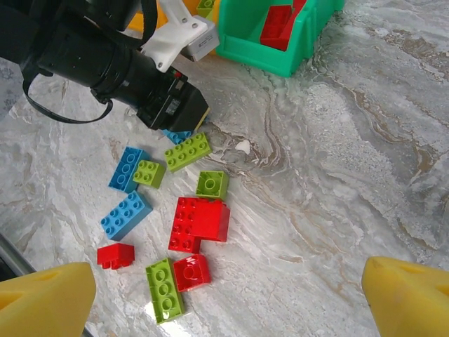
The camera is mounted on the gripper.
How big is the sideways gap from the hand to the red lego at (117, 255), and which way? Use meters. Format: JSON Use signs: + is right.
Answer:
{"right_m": -0.128}
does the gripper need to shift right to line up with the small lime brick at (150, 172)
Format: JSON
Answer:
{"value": false}
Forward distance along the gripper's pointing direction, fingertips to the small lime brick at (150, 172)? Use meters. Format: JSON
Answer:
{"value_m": 0.262}
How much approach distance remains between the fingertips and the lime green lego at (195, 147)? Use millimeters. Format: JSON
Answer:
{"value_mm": 278}
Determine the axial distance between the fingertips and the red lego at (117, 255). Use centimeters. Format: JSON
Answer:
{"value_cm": 17.8}
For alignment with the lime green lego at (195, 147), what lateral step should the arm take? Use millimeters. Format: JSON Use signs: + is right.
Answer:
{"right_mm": -41}
